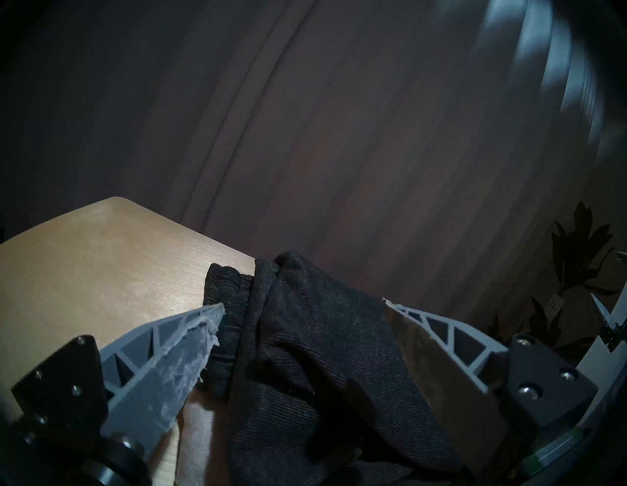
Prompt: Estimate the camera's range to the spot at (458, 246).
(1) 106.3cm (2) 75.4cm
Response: (1)

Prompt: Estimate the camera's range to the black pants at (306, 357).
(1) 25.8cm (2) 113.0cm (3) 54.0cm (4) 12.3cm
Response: (4)

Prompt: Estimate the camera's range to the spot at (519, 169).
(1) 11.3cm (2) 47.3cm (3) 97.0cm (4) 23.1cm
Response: (3)

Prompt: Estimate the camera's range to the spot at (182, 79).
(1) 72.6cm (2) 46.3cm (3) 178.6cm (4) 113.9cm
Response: (1)

